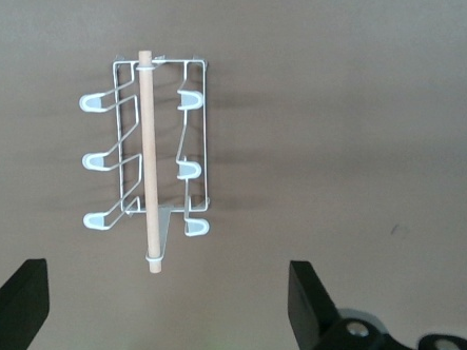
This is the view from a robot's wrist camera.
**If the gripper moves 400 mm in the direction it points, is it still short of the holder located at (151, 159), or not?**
no

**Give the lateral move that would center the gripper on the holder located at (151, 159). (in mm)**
left: 36 mm

